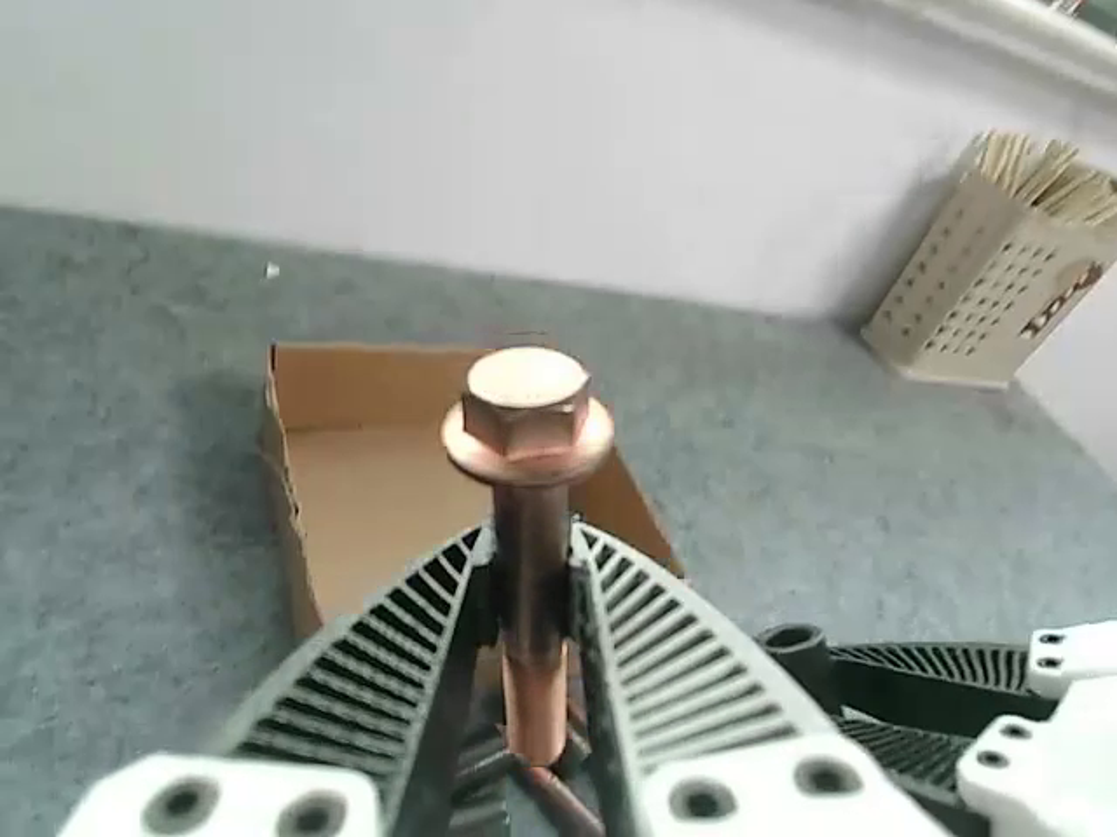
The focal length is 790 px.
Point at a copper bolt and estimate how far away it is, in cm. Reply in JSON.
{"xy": [526, 431], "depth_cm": 9.6}
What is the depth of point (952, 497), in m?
0.535
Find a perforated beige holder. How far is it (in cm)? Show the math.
Pixel: (995, 278)
Endpoints: (932, 379), (1042, 213)
Span in the image = sqrt((1042 - 932)^2 + (379 - 213)^2) = 199 px
Physical span: about 15.2 cm
Depth = focal length * physical span / span in the image = 790 * 15.2 / 199 = 60.3 cm
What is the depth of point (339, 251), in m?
0.521
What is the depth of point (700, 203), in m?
0.578
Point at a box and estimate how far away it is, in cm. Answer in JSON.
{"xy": [370, 496], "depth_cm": 37.2}
